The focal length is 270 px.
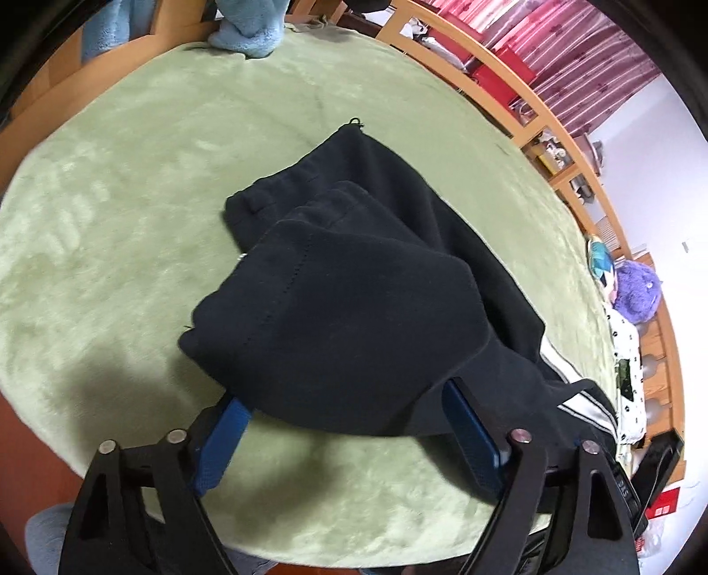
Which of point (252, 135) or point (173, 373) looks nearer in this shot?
point (173, 373)

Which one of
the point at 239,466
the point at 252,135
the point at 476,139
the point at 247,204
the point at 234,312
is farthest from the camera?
the point at 476,139

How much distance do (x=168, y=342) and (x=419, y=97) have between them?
744 mm

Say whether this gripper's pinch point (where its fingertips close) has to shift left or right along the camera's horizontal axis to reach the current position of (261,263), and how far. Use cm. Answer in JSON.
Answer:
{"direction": "left", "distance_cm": 3.9}

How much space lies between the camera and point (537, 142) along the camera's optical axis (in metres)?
1.314

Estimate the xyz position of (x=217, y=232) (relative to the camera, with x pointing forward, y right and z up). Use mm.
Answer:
(180, -98, 55)

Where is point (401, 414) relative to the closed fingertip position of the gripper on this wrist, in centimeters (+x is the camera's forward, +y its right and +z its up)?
(0.0, 2.6, -2.0)

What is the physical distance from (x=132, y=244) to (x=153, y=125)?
0.511 feet

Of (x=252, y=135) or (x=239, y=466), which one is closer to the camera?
(x=239, y=466)

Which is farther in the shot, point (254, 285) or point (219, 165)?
point (219, 165)

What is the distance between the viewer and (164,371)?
0.132 metres

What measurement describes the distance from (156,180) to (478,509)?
428 mm

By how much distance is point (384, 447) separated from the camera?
0.183 metres

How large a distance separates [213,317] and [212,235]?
10.3 cm

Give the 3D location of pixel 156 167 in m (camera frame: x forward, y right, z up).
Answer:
(0.170, -0.168, 0.121)

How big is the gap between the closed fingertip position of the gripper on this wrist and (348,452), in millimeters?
77

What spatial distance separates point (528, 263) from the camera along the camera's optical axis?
435mm

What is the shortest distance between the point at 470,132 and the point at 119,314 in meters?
0.838

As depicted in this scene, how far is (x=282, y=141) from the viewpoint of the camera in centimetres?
25.0

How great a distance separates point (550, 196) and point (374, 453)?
114.6 centimetres

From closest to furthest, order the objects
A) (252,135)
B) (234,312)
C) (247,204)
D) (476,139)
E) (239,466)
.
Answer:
(234,312) → (239,466) → (247,204) → (252,135) → (476,139)

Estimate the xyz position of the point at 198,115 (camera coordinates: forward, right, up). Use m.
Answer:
(0.209, -0.167, 0.211)

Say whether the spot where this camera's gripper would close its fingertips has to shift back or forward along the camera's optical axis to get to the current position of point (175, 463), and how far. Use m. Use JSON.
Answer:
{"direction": "back", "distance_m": 0.077}

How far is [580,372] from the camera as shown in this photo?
1.452ft

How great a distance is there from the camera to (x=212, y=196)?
18.8 centimetres

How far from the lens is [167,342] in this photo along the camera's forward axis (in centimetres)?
13.9

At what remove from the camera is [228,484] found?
0.125 metres
